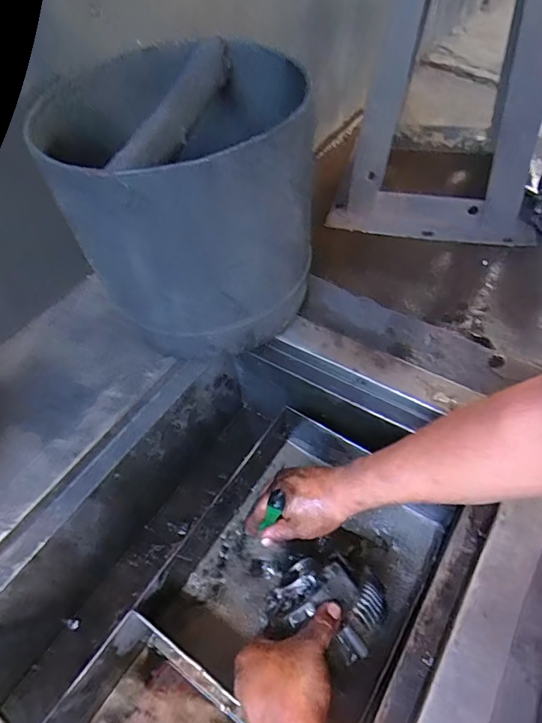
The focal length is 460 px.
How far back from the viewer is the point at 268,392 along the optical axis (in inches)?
29.23

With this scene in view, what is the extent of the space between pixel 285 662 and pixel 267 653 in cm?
2.2

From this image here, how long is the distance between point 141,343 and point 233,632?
15.72 inches

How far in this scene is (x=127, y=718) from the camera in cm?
55.1

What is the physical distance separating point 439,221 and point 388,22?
1.227ft

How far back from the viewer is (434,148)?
1.15 meters

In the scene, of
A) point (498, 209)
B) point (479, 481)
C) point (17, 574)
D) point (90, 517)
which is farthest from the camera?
point (498, 209)

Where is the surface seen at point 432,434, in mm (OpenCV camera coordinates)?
(162, 73, 461)

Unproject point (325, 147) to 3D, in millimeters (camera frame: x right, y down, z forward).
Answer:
(147, -577, 1240)

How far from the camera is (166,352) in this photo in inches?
24.96

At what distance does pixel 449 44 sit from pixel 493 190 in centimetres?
87.5

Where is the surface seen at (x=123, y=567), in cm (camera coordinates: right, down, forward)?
(-21.3, 29.7, 66.1)

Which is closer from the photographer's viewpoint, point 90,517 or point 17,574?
point 17,574

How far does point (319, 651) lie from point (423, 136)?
114.5 centimetres

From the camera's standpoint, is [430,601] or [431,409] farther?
[431,409]

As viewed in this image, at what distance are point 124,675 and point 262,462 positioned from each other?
0.33m

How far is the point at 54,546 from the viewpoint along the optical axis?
538 millimetres

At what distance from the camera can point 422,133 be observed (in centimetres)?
114.4

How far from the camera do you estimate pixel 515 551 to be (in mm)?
461

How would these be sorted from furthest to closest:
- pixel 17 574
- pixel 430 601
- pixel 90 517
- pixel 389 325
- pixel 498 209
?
pixel 498 209 → pixel 389 325 → pixel 90 517 → pixel 17 574 → pixel 430 601

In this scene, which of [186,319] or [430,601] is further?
[186,319]

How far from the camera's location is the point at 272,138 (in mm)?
427

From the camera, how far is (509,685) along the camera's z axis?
39.3 centimetres
